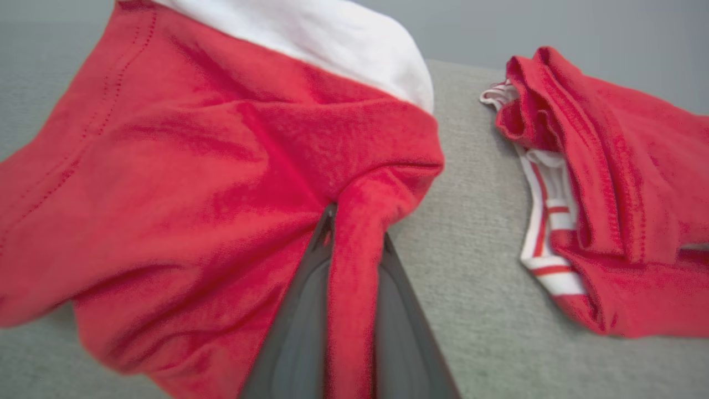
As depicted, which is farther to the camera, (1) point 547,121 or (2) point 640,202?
(1) point 547,121

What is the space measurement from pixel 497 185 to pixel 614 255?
2.23 inches

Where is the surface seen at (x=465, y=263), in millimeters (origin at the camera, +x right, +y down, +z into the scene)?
(48, 29, 116)

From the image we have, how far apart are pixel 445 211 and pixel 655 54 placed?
56.2 centimetres

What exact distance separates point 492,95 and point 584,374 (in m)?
0.173

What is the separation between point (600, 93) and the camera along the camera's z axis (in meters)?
0.165

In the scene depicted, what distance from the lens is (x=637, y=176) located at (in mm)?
110

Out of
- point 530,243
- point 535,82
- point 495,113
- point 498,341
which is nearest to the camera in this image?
point 498,341

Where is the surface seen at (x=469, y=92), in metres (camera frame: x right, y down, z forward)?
(0.090, -0.079, 0.210)

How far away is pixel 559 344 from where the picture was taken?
0.329 ft

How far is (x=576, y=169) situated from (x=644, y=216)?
1.18 inches

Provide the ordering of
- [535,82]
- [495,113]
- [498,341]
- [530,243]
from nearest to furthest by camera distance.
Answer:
1. [498,341]
2. [530,243]
3. [535,82]
4. [495,113]

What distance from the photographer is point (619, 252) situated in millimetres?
105

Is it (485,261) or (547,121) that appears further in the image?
(547,121)

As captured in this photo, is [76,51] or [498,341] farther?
[76,51]

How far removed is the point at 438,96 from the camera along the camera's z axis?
7.91 inches

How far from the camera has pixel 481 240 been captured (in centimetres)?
12.4

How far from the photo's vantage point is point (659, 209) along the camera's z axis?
0.103 meters

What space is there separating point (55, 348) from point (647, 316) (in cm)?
21.5

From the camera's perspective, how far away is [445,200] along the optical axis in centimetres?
13.6

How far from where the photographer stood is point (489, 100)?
19.6 cm

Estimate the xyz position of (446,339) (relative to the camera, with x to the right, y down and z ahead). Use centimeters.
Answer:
(3.4, 5.2, 9.8)

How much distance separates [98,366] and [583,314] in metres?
0.167
